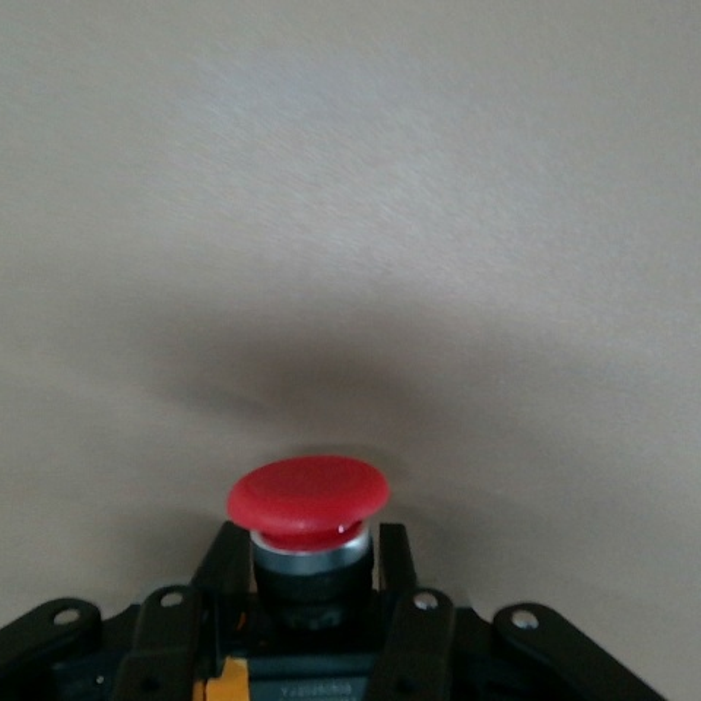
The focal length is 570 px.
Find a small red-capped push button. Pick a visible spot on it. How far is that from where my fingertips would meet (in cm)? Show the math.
Where the fingertips would meet: at (316, 558), depth ≈ 16.4 cm
Small red-capped push button: at (310, 503), depth ≈ 13.2 cm
Ahead = object depth − fingertip depth = 13.2 − 16.4 = -3.2 cm
Right of the fingertips ≈ 0.1 cm
Down from the fingertips ≈ -2.5 cm
Total distance = √(ahead² + right² + down²) = √((-3.2)² + 0.1² + (-2.5)²) = 4.1 cm
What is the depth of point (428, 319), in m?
0.171
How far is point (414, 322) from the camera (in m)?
0.171
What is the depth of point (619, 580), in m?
0.180
